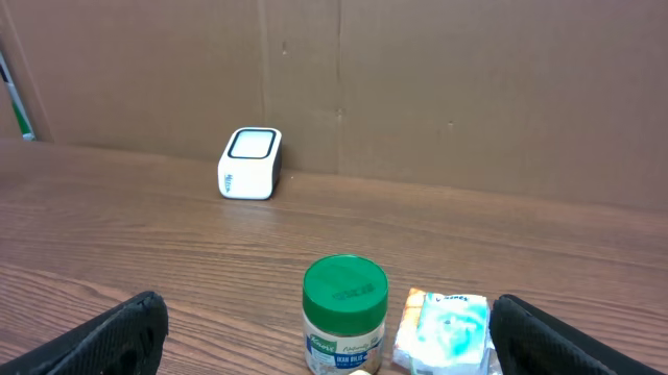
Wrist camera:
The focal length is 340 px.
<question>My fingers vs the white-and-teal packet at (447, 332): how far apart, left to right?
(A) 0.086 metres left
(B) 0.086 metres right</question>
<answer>B</answer>
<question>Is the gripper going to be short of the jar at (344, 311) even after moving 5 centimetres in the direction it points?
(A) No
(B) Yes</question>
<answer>B</answer>
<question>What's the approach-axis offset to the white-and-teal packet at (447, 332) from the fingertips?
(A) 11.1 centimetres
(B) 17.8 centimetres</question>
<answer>A</answer>
